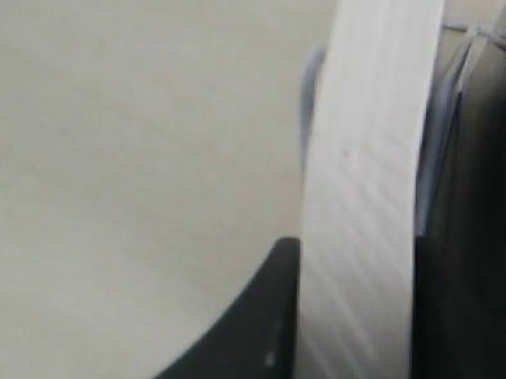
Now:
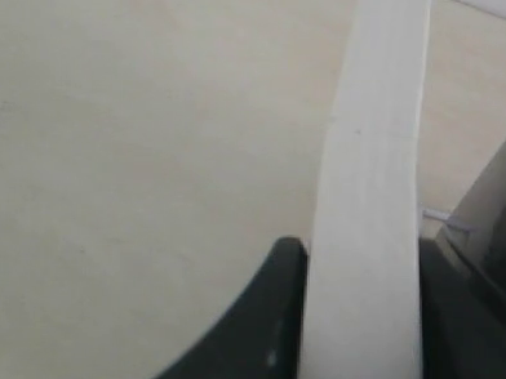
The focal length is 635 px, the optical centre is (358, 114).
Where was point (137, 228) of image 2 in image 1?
[185, 65]
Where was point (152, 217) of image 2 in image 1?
[199, 52]
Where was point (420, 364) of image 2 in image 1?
on the gripper
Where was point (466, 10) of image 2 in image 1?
out of view
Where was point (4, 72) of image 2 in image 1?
out of view
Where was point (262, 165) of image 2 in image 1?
out of view
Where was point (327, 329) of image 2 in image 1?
moved
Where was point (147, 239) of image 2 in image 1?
[196, 74]
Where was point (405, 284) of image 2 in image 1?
moved
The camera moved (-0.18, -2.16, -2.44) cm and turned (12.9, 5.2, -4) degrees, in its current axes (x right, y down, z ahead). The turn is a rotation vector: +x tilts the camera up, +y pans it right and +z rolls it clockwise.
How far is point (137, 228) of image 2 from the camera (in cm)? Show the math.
Same point in image 1: (185, 65)
Lens distortion: small
Without the rotation = (185, 65) rotated by (-12.9, -5.2, 4) degrees = (119, 195)
Disparity in y = 195 - 228 = -33 px
Pixels from centre = 195 - 114 = 81 px
Depth = (focal length * move down - pixels from centre * move ahead) / disparity = (635 * (-2.16) - 81 * (-2.44)) / (-33) = (-1371.6 - (-197.64)) / (-33) = -1173.96 / (-33) = 35.6 cm
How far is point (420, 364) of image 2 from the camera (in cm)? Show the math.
Same point in image 1: it moves with the camera, so can't triangulate
Depth by eye: about 7.7 cm
